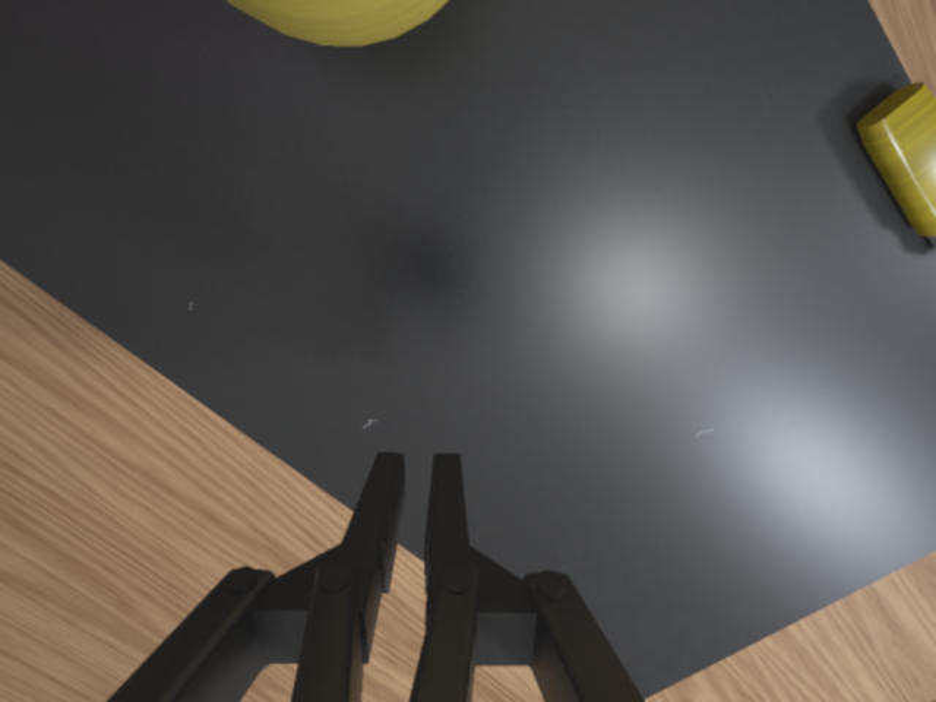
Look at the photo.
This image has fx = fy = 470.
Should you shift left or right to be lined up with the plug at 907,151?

Looks like right.

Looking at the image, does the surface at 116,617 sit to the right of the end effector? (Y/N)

N

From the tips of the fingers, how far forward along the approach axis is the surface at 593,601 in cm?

5.1 centimeters along the approach axis.

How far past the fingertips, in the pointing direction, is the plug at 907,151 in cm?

3.8 centimeters from the fingertips.

